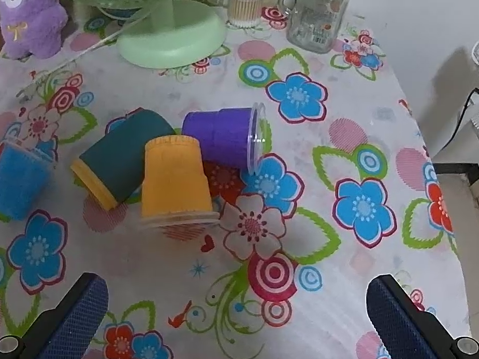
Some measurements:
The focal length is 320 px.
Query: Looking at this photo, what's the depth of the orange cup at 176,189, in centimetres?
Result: 27.1 cm.
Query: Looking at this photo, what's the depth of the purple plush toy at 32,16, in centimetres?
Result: 37.3 cm.
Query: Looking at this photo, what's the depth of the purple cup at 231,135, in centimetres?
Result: 30.4 cm.
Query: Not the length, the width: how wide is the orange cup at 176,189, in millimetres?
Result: 58 mm.
